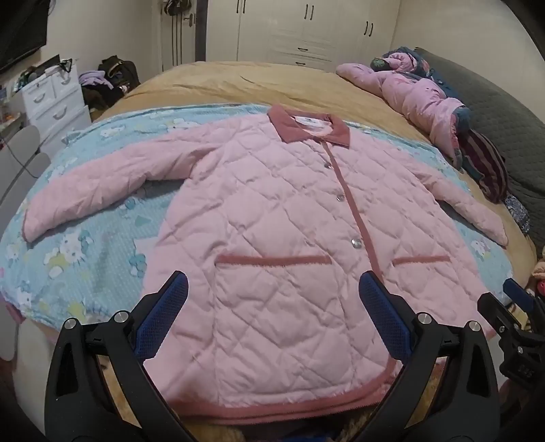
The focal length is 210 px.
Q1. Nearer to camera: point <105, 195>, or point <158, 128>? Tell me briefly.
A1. Comparing point <105, 195> with point <158, 128>, the nearer to the camera is point <105, 195>.

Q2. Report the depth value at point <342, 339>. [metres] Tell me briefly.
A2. From the lens, point <342, 339> is about 0.198 m away.

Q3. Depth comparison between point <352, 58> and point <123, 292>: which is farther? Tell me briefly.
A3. Comparing point <123, 292> and point <352, 58>, the more distant object is point <352, 58>.

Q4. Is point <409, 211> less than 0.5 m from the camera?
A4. Yes.

